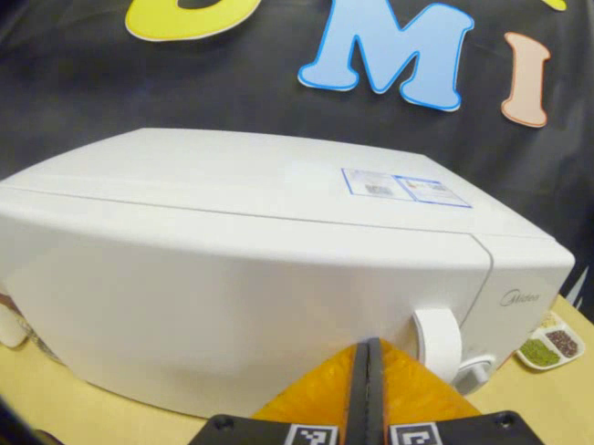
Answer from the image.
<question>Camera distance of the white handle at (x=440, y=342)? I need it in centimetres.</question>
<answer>11.6 centimetres</answer>
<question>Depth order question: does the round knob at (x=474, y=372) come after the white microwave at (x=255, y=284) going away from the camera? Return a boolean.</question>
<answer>True</answer>
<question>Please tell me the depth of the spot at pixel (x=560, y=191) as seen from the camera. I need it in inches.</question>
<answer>22.4 inches</answer>
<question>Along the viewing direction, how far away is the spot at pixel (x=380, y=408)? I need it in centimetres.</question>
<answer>7.9 centimetres</answer>
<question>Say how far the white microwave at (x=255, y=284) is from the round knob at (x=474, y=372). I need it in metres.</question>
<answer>0.170 metres</answer>
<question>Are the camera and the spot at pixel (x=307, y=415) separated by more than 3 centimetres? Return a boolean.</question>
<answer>True</answer>
